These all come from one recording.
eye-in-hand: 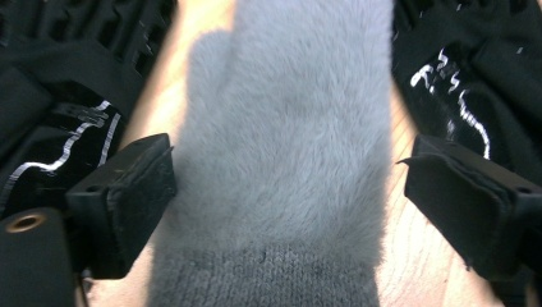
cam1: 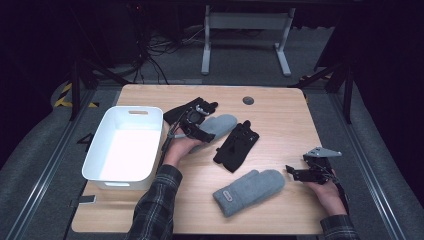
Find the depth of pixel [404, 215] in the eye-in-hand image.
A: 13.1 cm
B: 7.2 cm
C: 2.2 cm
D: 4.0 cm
A
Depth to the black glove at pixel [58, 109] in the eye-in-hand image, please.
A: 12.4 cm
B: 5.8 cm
A
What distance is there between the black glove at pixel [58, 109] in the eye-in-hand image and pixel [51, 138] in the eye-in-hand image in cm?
1.5 cm
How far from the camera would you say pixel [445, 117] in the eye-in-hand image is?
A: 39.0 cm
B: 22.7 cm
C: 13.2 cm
C
